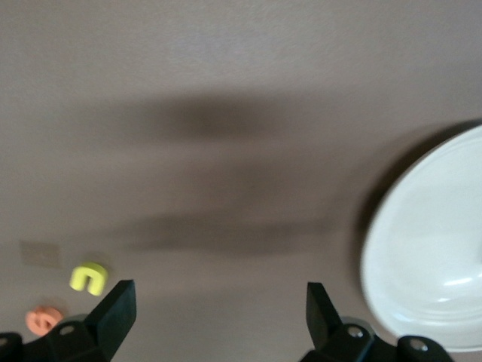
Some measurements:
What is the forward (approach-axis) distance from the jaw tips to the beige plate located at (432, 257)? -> 7.0 centimetres
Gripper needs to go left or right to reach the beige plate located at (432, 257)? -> right
